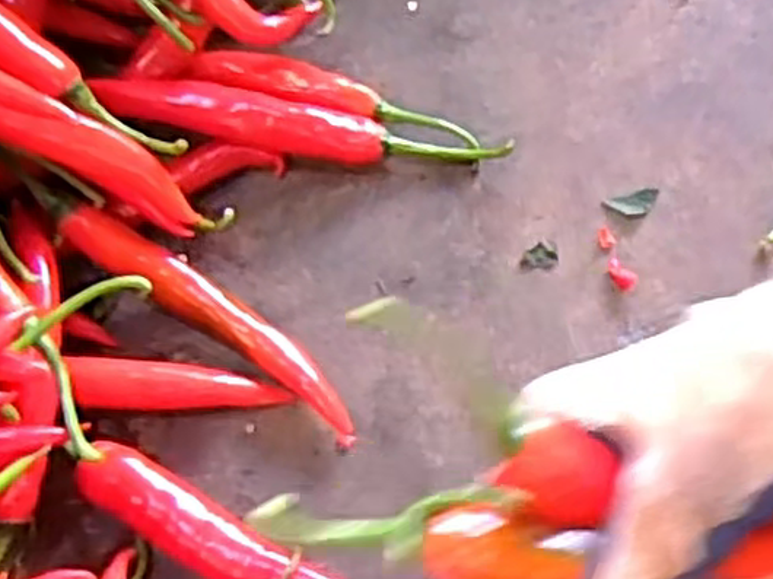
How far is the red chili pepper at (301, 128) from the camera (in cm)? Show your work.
Endpoints: (91, 84), (471, 162)
Physical size ~ 15.5 cm
Apparent size = sqrt((471 - 91)**2 + (162 - 84)**2) = 388 px
Focal length ~ 990 px
Depth = focal length * physical size / apparent size = 990 * 15.5 / 388 = 39.5 cm
